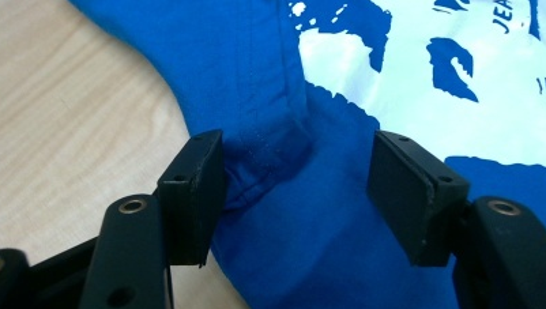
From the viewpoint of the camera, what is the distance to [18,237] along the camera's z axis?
109mm

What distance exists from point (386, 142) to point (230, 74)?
0.201 feet

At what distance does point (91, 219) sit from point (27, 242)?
24 millimetres

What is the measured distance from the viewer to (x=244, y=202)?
98 mm

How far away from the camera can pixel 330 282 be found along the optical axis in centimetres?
8.8

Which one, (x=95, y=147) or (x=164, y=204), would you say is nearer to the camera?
(x=164, y=204)

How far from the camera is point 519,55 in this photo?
0.397ft

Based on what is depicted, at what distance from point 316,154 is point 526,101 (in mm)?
87

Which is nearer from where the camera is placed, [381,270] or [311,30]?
[381,270]

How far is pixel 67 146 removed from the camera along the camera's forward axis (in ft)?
0.40

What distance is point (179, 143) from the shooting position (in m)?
0.12

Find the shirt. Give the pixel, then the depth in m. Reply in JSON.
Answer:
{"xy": [258, 91], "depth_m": 0.107}

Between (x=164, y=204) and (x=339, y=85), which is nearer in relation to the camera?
(x=164, y=204)

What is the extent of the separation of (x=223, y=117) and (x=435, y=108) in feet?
0.25

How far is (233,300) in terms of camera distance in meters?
0.10

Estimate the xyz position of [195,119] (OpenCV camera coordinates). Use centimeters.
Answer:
(-2.8, -1.3, 10.7)

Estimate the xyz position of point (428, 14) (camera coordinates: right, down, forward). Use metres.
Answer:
(0.070, -0.063, 0.131)

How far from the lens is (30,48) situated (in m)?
0.14
